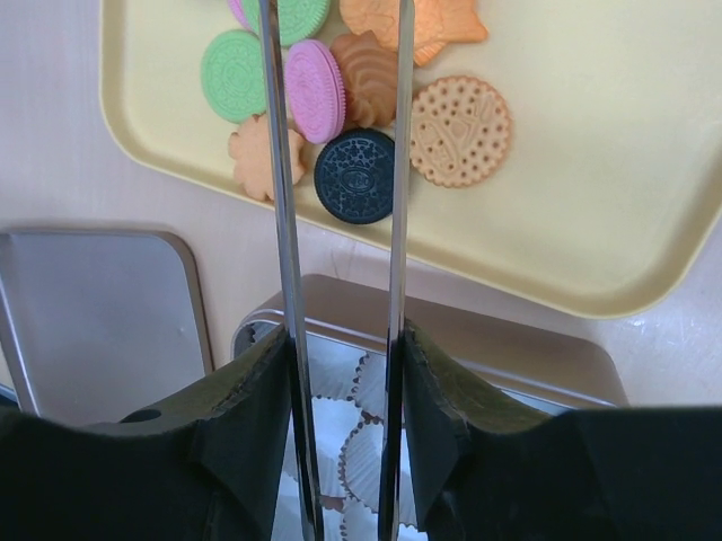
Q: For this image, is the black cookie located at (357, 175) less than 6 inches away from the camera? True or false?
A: false
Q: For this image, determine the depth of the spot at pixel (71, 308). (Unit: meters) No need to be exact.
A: About 0.32 meters from the camera.
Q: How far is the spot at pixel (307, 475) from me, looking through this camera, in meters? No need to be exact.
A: 0.13 meters or so.
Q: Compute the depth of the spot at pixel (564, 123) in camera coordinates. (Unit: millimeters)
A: The camera is 194 millimeters from the spot at pixel (564, 123).
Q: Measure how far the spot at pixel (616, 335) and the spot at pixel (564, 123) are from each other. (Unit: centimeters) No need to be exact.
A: 11 centimeters or so.
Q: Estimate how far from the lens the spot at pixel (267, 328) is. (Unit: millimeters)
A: 214 millimeters from the camera.
